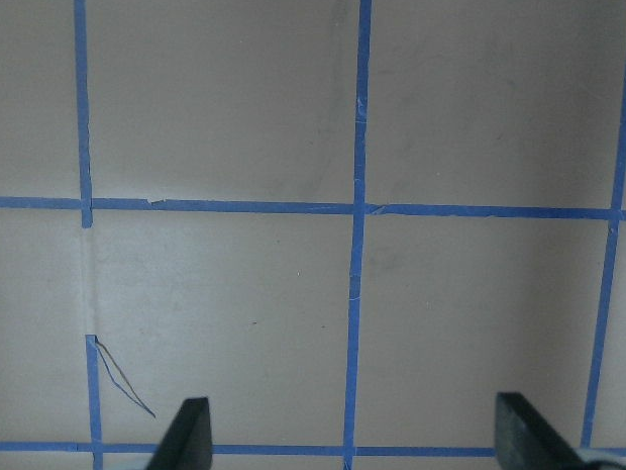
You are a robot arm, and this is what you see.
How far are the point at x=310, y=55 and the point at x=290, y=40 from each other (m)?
0.021 meters
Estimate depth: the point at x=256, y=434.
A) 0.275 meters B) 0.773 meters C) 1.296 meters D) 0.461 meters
D) 0.461 meters
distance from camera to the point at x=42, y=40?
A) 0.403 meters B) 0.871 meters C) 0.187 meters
A) 0.403 meters
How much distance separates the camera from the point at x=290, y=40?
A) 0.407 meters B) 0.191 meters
A) 0.407 meters
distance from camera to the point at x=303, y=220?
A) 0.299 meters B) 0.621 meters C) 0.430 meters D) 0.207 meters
C) 0.430 meters
